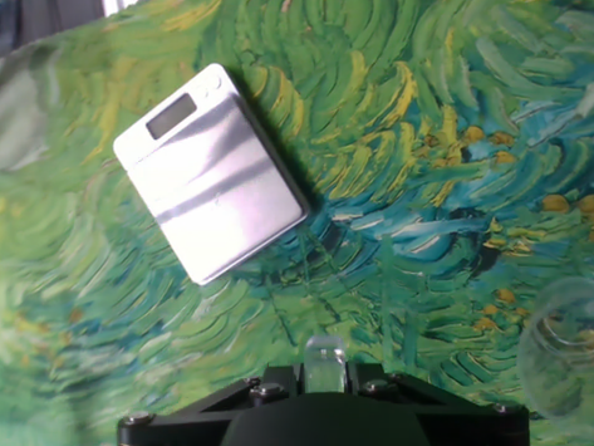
Prompt: Hey, which is nearer the camera, the point at 574,116 or the point at 196,175?
Response: The point at 574,116.

Prompt: From the point at 239,150, how far is the point at 201,24, in centimetres?
Response: About 9.6 cm.

Prompt: If you measured straight from the point at 196,175 to the point at 442,167 with a ruler, what would you get, in centimetres?
Response: About 17.2 cm.

